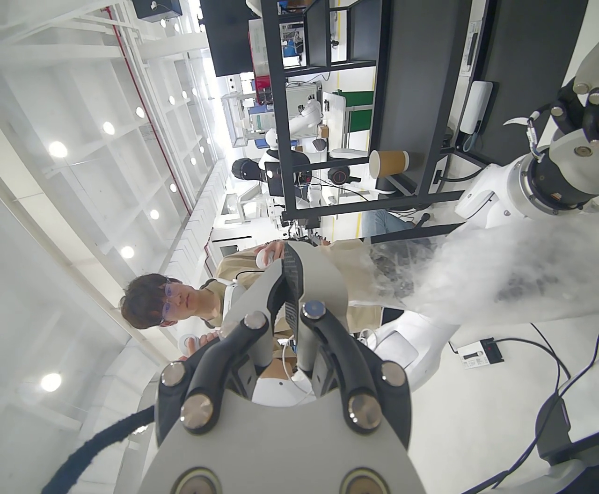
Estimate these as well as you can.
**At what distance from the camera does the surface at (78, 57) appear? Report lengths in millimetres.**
Roughly 2425 millimetres.

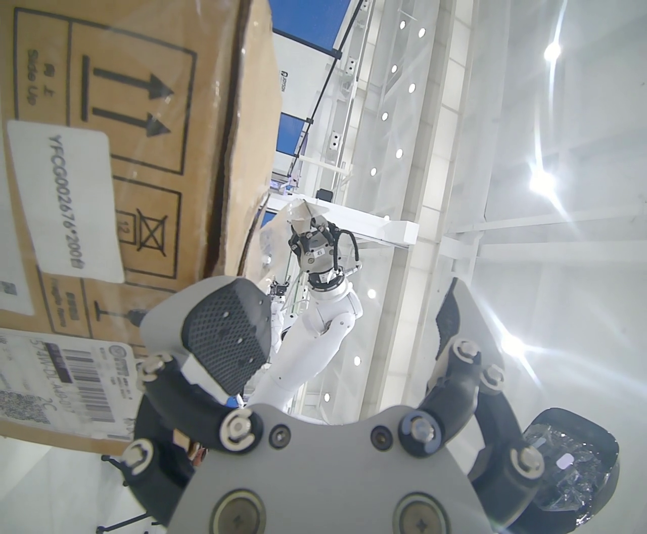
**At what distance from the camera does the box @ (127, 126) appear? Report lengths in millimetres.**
Roughly 68 millimetres.

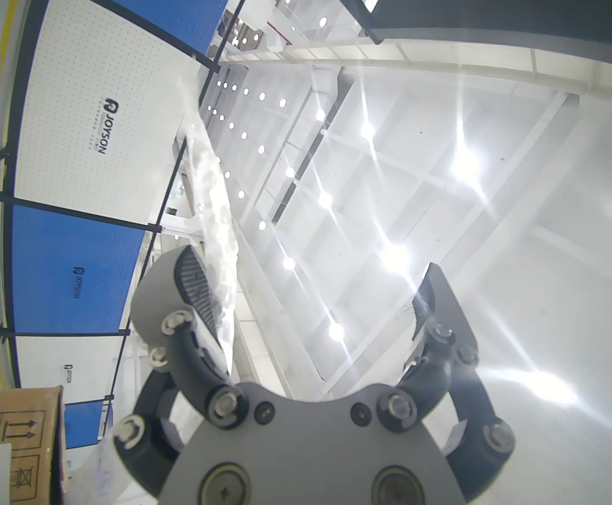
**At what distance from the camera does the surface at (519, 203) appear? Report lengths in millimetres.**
Roughly 3807 millimetres.

